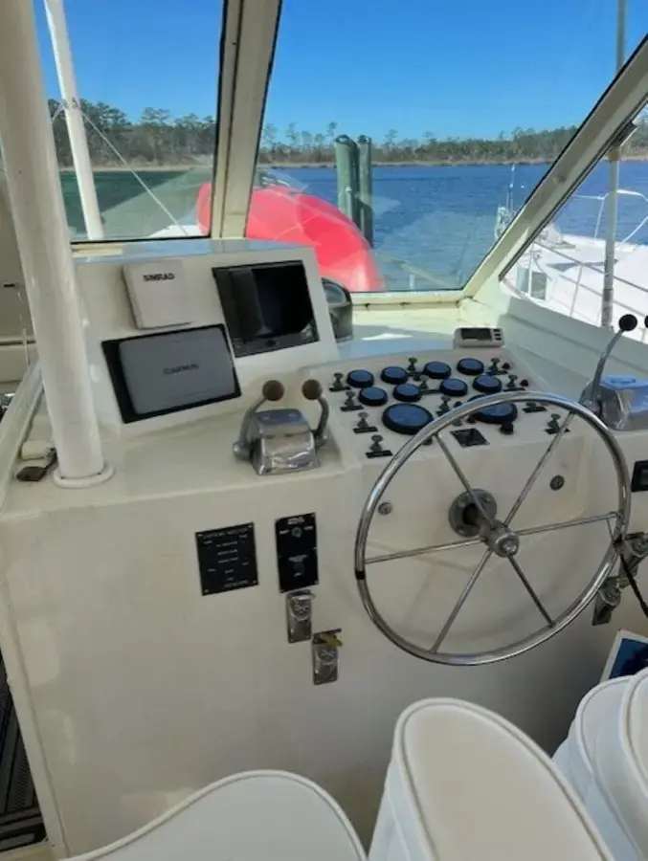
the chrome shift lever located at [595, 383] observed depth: 210 centimeters
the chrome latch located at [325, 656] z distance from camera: 200 centimeters
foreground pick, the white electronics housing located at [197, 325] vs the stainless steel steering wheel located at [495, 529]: the stainless steel steering wheel
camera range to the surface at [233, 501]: 183 centimeters
